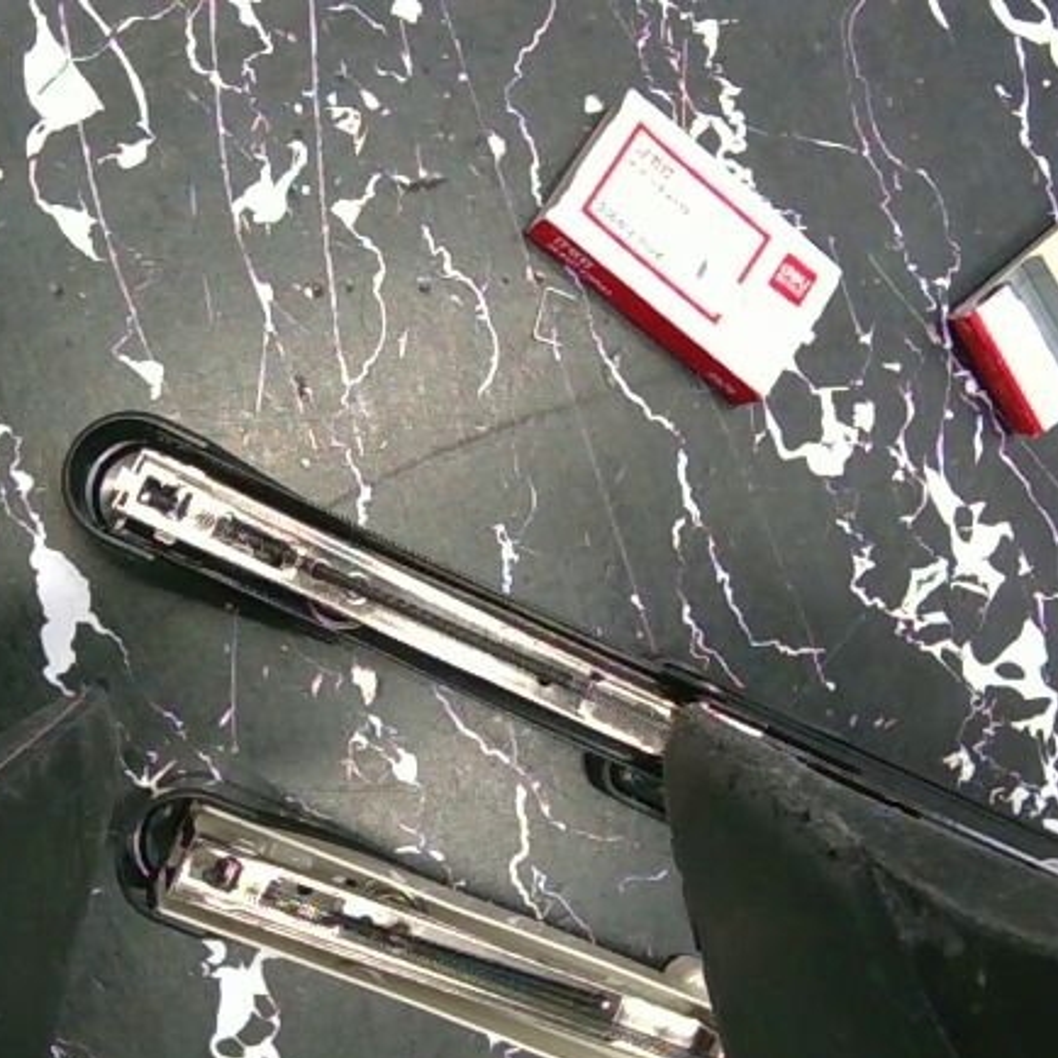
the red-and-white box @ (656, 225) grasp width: 0.041 m
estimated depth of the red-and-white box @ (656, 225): 0.243 m
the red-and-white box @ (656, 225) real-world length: 0.069 m
